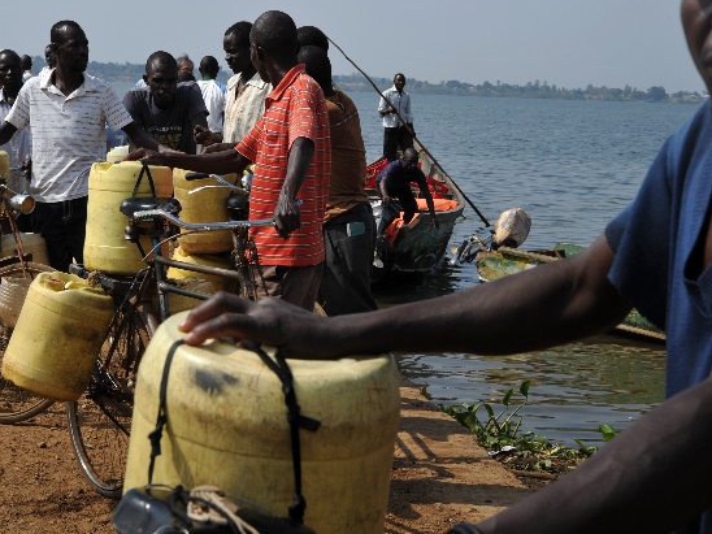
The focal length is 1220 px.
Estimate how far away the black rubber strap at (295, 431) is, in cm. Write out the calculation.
Edges: (274, 355), (305, 527)
Actual size ≈ 30.7 cm
Size in the image = √((305 - 274)² + (527 - 355)²) = 175 px
Distance = focal length · actual size / size in the image = 1220 · 30.7 / 175 = 214.0 cm
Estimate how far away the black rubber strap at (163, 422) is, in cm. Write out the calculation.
Edges: (177, 339), (147, 484)
Actual size ≈ 26.3 cm
Size in the image = √((177 - 147)² + (484 - 339)²) = 148 px
Distance = focal length · actual size / size in the image = 1220 · 26.3 / 148 = 216.8 cm
